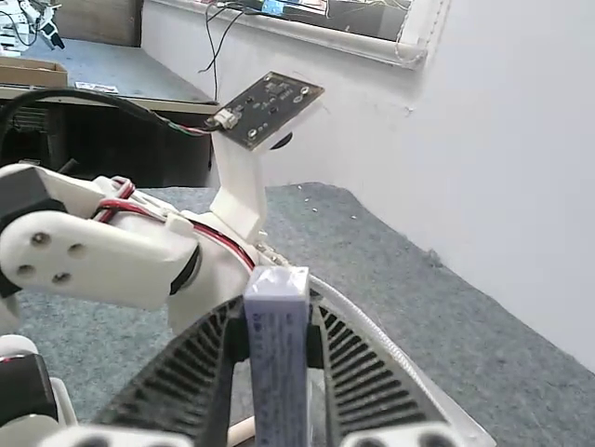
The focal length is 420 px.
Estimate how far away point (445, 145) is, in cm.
57.7
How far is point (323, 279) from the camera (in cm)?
49.3
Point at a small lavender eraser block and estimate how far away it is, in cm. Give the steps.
Position in the image: (277, 364)
Edge pixels: (249, 357), (305, 356)
Size in pixels = sqrt((305 - 249)^2 + (357 - 356)^2) = 56 px
Real size ≈ 1.6 cm
Distance = focal length * real size / size in pixels = 420 * 1.6 / 56 = 12.0 cm
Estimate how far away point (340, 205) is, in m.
0.703
